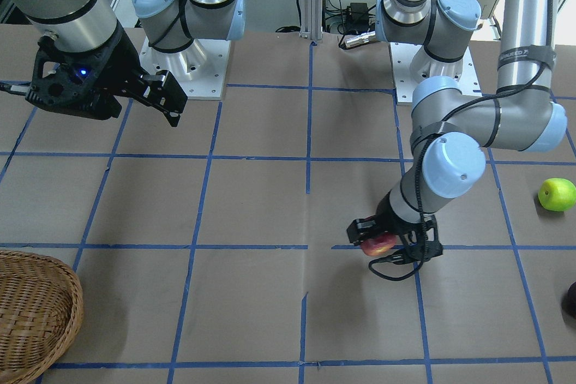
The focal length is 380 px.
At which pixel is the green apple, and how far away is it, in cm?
(557, 194), 86.9 cm
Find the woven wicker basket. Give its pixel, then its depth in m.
(35, 303), 0.747 m
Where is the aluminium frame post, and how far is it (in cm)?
(311, 2), 108.8 cm
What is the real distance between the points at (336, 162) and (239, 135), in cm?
27.0
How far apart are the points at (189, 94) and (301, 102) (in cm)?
30.9
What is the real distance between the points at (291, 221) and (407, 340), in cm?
36.0
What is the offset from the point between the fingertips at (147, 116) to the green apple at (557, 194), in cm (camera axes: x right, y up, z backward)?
79.2, -12.2, -29.0
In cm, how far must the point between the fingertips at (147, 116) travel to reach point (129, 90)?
9.2
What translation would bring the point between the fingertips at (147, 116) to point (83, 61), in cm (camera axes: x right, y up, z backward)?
1.2, 2.9, 16.3
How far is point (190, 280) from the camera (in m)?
0.803
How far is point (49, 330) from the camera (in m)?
0.728
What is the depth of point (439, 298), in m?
0.807
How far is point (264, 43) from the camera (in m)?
1.168
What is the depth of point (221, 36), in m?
0.950
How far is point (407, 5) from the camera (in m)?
0.860
